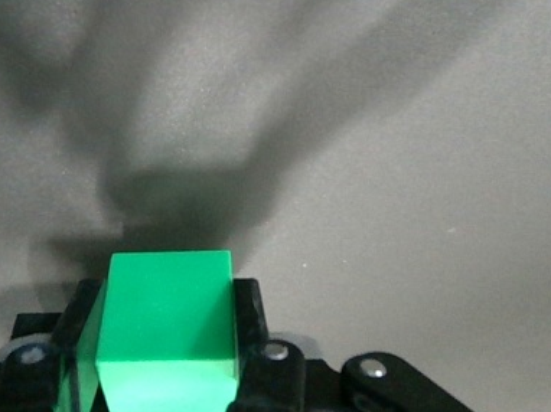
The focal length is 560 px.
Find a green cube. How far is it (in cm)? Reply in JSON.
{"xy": [166, 340], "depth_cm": 13.3}
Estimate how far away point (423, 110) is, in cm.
14.6
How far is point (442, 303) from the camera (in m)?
0.199
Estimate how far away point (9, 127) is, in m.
0.149
